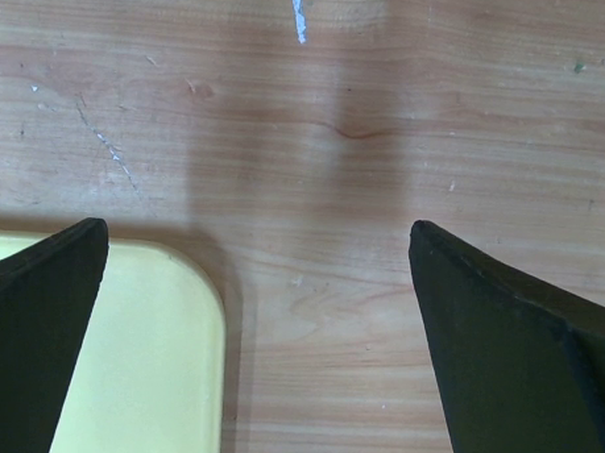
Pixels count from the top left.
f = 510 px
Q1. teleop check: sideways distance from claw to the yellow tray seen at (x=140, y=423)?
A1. left 5.2 cm

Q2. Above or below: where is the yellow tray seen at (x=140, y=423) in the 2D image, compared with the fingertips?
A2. below

